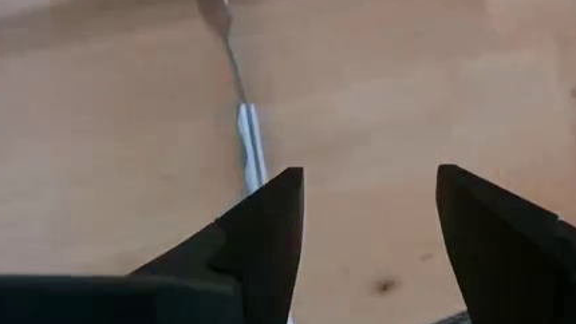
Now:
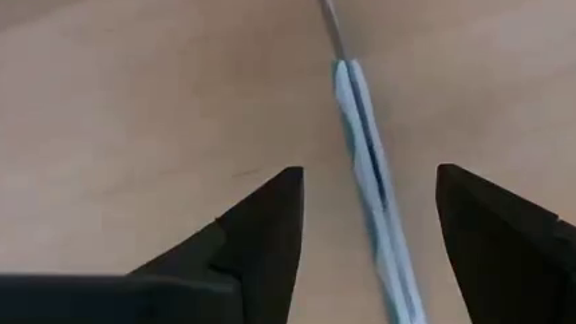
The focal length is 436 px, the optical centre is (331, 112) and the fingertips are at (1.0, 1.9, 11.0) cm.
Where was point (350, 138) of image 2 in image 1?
[243, 157]
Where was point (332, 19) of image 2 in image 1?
[239, 75]
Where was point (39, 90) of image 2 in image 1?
[14, 104]
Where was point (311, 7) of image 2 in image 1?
[226, 67]
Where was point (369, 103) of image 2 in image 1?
[258, 134]
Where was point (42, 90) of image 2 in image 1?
[16, 104]
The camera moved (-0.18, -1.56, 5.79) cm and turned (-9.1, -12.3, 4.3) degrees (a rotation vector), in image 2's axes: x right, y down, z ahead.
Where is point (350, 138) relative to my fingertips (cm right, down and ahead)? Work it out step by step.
Match in image 1: (243, 157)
Lens distortion: small
Without the rotation = (243, 157) rotated by (9.1, 12.3, -4.3) degrees = (339, 90)
Disparity in y = 90 − 138 = -48 px
Pixels from centre = 90 − 112 = -22 px
Depth = (focal length × move down − pixels from centre × move ahead) / disparity = (436 × (-1.56) − (-22) × 5.79) / (-48) = (-680.16 − (-127.38)) / (-48) = -552.78 / (-48) = 11.5 cm
Right of the camera = (x − centre x) × depth / focal length = (350 − 331) × 11.5 / 436 = 0.5 cm
Down from the camera = (y − centre y) × depth / focal length = (138 − 112) × 11.5 / 436 = 0.7 cm
Offset = (right, down, depth) − fingertips = (0.5, 0.7, 11.5) − (1.0, 1.9, 11.0) = (-0.5, -1.2, 0.5) cm
Between the fingers? maybe
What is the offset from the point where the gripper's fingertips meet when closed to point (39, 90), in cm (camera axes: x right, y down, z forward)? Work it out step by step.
Match in image 1: (14, 104)
Lens distortion: small
Without the rotation = (14, 104) rotated by (9.1, 12.3, -4.3) degrees = (135, 57)
Disparity in x = 135 − 39 = 96 px
Pixels from centre = 135 − 331 = -196 px
Depth = (focal length × move right − pixels from centre × move ahead) / disparity = (436 × (-0.18) − (-196) × 5.79) / 96 = (-78.48 − (-1134.84)) / 96 = 1056.36 / 96 = 11.0 cm
Right of the camera = (x − centre x) × depth / focal length = (39 − 331) × 11.0 / 436 = -7.4 cm
Down from the camera = (y − centre y) × depth / focal length = (90 − 112) × 11.0 / 436 = -0.6 cm
Offset = (right, down, depth) − fingertips = (-7.4, -0.6, 11.0) − (1.0, 1.9, 11.0) = (-8.4, -2.5, 0.0) cm
Between the fingers? no
